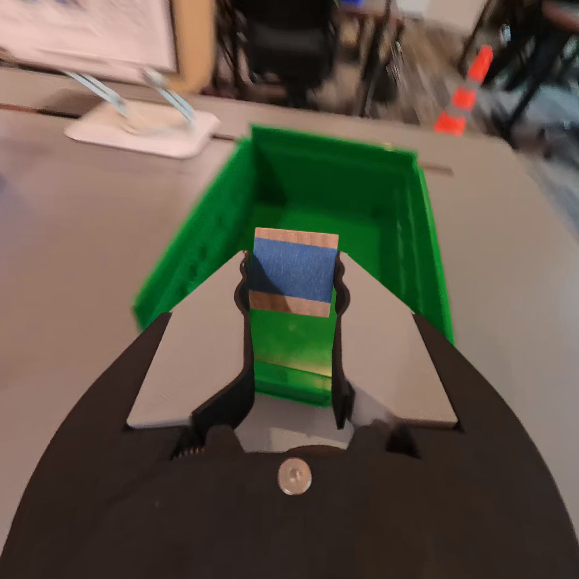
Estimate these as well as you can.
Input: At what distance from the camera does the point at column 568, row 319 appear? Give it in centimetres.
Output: about 32.9 centimeters
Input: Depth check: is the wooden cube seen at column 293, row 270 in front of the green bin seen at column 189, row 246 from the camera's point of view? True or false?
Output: true
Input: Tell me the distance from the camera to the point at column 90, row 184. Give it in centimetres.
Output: about 41.2 centimeters
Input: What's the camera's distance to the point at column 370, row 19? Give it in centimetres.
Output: about 409.0 centimeters
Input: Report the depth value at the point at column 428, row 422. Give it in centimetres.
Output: about 6.3 centimeters
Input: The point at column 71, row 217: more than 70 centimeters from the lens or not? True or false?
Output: false
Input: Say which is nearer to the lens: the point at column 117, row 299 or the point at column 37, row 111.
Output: the point at column 117, row 299
